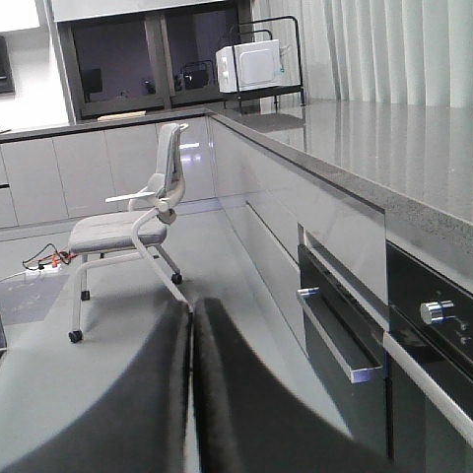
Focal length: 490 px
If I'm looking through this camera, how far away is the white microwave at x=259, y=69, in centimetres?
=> Close to 272cm.
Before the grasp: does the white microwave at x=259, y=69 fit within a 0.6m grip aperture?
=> Yep
